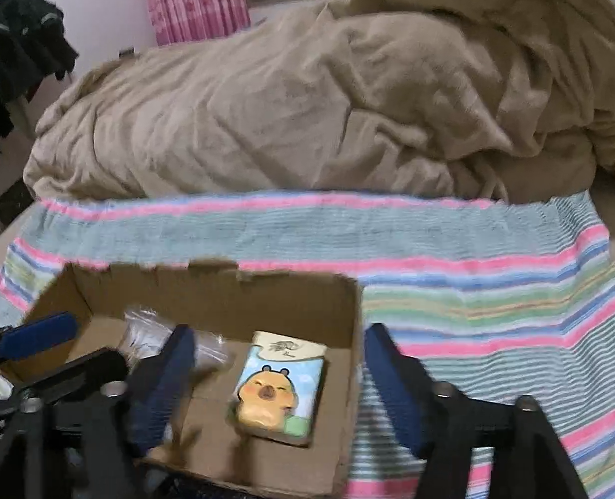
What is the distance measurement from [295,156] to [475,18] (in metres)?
0.27

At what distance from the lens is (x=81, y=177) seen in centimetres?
44.1

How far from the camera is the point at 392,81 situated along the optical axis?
0.916 ft

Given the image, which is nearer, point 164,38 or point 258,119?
point 258,119

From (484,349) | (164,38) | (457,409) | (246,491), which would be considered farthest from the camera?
(164,38)

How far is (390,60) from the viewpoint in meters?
0.27

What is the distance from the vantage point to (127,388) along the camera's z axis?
66 millimetres

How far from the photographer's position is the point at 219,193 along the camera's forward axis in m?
0.38

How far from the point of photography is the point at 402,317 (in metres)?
0.23

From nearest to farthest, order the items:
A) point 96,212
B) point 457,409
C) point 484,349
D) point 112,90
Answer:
point 457,409
point 484,349
point 96,212
point 112,90

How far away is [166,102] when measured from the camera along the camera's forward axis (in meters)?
0.43

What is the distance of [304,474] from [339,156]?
27.8 centimetres

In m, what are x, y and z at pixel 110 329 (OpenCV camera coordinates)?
(-0.180, 0.075, 0.235)

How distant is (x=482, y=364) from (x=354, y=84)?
0.29 m

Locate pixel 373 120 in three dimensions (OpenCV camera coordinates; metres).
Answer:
(0.070, -0.132, 0.291)

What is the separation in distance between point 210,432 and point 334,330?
4.18 inches

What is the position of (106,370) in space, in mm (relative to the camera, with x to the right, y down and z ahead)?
(-78, 49, 96)

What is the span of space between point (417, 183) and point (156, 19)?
9.916 ft

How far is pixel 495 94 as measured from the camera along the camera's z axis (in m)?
0.26

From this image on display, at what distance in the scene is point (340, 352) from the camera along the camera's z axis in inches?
8.08

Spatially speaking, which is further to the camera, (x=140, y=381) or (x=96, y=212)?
(x=96, y=212)

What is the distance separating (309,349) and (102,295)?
19.2 cm

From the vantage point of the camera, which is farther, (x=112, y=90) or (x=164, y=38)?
(x=164, y=38)
